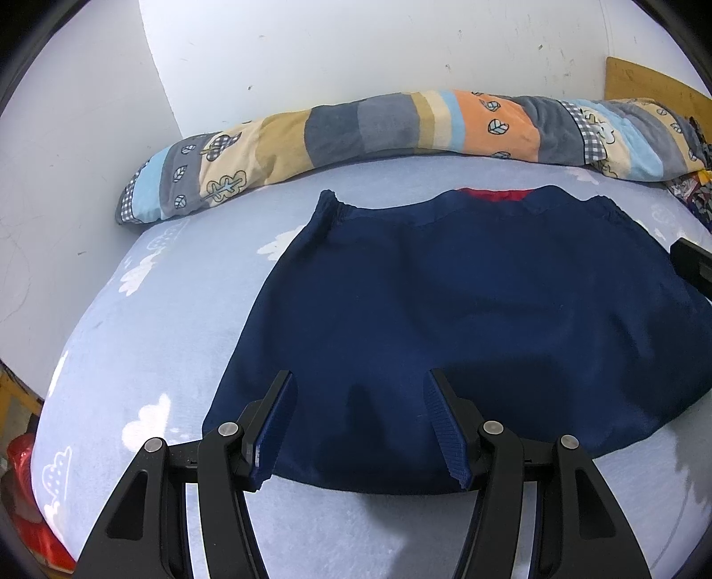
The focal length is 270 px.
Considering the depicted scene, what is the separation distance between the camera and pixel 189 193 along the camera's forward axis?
0.474 meters

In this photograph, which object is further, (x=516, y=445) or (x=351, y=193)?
(x=351, y=193)

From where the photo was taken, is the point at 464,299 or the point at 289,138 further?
the point at 289,138

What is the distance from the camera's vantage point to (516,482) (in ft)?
0.154

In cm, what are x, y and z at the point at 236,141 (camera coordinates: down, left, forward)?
(-31.8, 24.6, 45.2)

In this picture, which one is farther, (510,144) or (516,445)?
(510,144)

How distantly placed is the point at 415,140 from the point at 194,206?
461 mm

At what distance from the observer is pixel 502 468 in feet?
0.175

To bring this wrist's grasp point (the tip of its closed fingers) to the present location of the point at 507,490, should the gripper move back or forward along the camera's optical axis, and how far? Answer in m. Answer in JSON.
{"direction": "back", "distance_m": 0.085}

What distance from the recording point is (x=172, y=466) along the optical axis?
5.8 cm

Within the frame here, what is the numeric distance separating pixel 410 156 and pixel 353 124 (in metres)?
0.125

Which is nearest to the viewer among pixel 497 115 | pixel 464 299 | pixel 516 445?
pixel 516 445

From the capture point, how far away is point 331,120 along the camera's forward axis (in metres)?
0.420

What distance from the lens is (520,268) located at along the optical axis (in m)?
0.197

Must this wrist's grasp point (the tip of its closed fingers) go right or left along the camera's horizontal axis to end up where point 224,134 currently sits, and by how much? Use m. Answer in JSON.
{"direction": "left", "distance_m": 0.287}

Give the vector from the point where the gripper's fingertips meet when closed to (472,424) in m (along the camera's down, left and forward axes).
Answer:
(0.003, -0.035, -0.057)

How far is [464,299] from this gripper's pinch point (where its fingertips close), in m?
0.104

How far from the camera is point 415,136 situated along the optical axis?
0.410 meters

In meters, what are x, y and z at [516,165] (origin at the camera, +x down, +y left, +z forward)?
(-0.243, -0.284, 0.397)

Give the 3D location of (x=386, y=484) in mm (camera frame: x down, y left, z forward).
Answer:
(100, -15, 126)

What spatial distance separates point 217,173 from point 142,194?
0.226 m

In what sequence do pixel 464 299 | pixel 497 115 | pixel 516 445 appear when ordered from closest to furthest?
pixel 516 445
pixel 464 299
pixel 497 115

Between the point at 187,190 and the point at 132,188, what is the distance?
0.200 metres

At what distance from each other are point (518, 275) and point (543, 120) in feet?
1.338

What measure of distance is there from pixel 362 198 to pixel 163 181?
0.469 metres

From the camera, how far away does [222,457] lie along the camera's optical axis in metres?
0.060

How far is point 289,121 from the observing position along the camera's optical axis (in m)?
0.437
